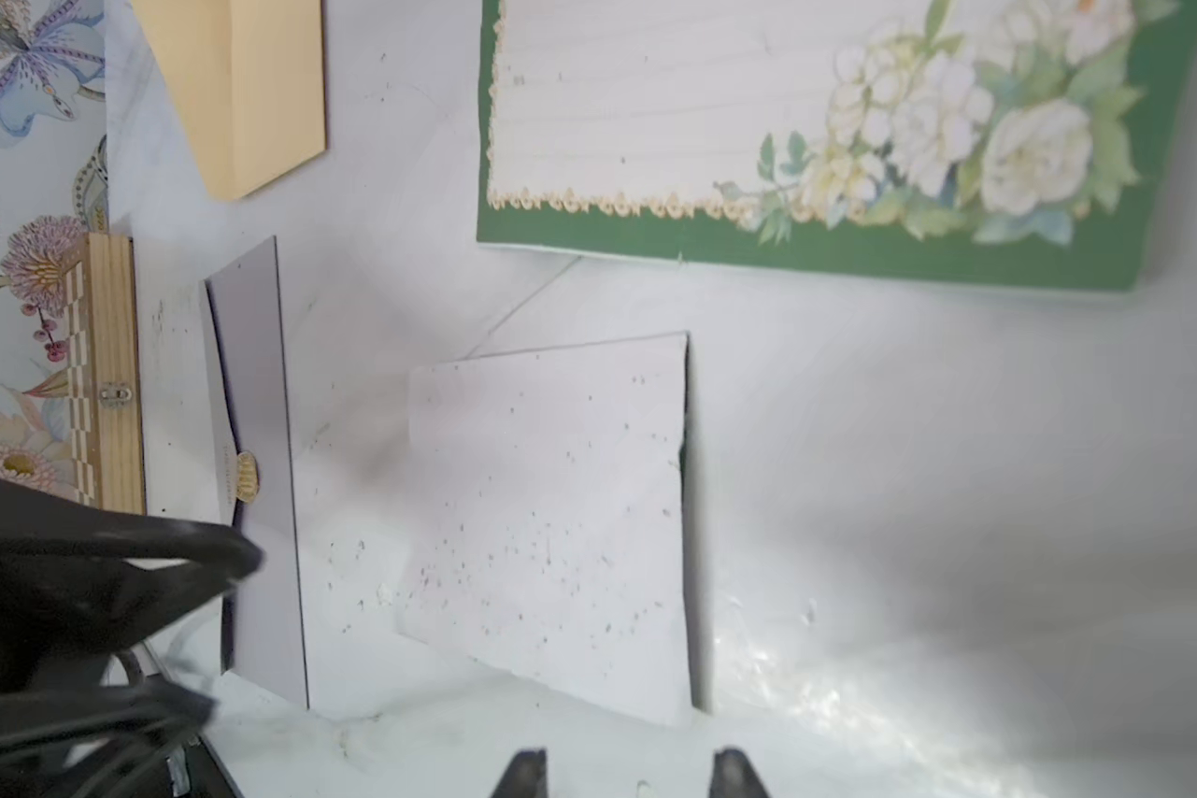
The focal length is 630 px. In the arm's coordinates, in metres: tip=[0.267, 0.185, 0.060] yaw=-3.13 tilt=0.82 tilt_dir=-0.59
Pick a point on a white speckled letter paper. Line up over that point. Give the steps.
White speckled letter paper: pixel (553, 515)
Going straight down, the gripper lands at: (789, 681)
Offset right in the picture ≈ -0.074 m
Offset up in the picture ≈ 0.026 m
Picture right, in the arm's axes = (cos(yaw), sin(yaw)) = (cos(-3.13), sin(-3.13)) = (-1.000, -0.012)
Picture up, in the arm's axes = (-sin(yaw), cos(yaw)) = (0.012, -1.000)
Move = offset right * picture right + offset up * picture up = -0.074 * (-1.000, -0.012) + 0.026 * (0.012, -1.000) = (0.074, -0.025) m
New position = tip + move = (0.267, 0.185) + (0.074, -0.025) = (0.341, 0.160) m
Distance to move = sqrt(0.074^2 + (-0.025)^2) = 0.078 m
Lined up already (within 0.02 m)? 0.078 >= 0.02, so no
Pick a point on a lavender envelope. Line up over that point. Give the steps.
Lavender envelope: pixel (259, 401)
Going straight down, the gripper lands at: (789, 681)
Offset right in the picture ≈ -0.301 m
Offset up in the picture ≈ 0.056 m
Picture right, in the arm's axes = (cos(yaw), sin(yaw)) = (cos(-3.13), sin(-3.13)) = (-1.000, -0.012)
Picture up, in the arm's axes = (-sin(yaw), cos(yaw)) = (0.012, -1.000)
Move = offset right * picture right + offset up * picture up = -0.301 * (-1.000, -0.012) + 0.056 * (0.012, -1.000) = (0.302, -0.052) m
New position = tip + move = (0.267, 0.185) + (0.302, -0.052) = (0.569, 0.133) m
Distance to move = sqrt(0.302^2 + (-0.052)^2) = 0.306 m
Lined up already (within 0.02 m)? 0.306 >= 0.02, so no
